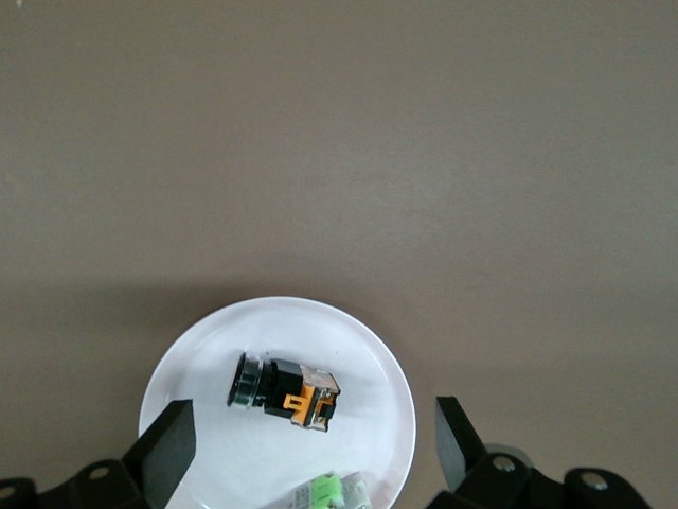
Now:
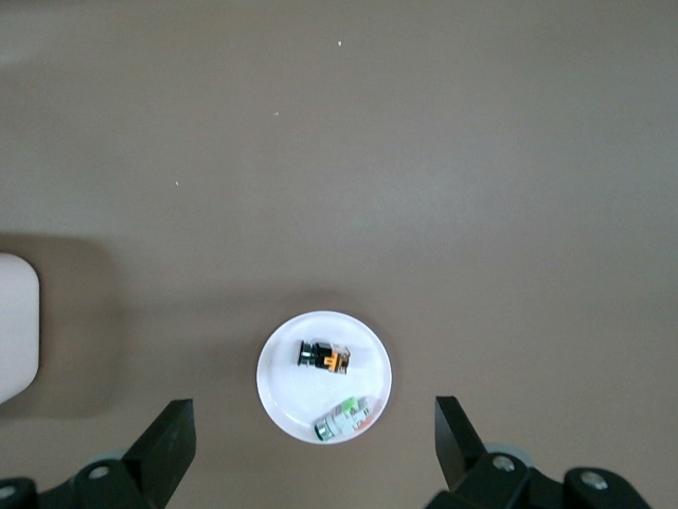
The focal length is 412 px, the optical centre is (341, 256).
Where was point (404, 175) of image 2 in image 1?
[473, 55]
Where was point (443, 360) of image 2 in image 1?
[510, 412]
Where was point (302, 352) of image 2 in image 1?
[240, 377]
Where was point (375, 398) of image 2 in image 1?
[376, 478]
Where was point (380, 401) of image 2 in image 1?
[386, 486]
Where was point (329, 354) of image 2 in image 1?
[297, 388]
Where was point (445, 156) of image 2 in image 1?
[552, 30]
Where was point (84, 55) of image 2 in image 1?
out of view
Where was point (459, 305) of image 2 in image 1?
[549, 312]
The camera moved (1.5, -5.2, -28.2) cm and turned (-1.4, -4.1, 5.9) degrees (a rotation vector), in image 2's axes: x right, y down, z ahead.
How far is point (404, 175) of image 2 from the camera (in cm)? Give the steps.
Match in image 1: (473, 55)
Lens distortion: small
Without the rotation = (473, 55) rotated by (1.4, 4.1, -5.9) degrees = (485, 23)
Parallax in y = 23 - 175 = -152 px
Pixels from centre = 23 - 256 = -233 px
Depth = (focal length * move down - pixels from centre * move ahead) / parallax = (412 * (-5.2) - (-233) * (-28.2)) / (-152) = (-2142.4 - 6570.6) / (-152) = -8713 / (-152) = 57.3 cm
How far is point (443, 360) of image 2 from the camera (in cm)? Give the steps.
Match in image 1: (510, 412)
Lens distortion: small
Without the rotation = (510, 412) rotated by (1.4, 4.1, -5.9) degrees = (559, 386)
Parallax in x = 559 - 443 = 116 px
Pixels from centre = 559 - 341 = 218 px
Depth = (focal length * move right - pixels from centre * move ahead) / parallax = (412 * 1.5 - 218 * (-28.2)) / 116 = (618 - (-6147.6)) / 116 = 6765.6 / 116 = 58.3 cm
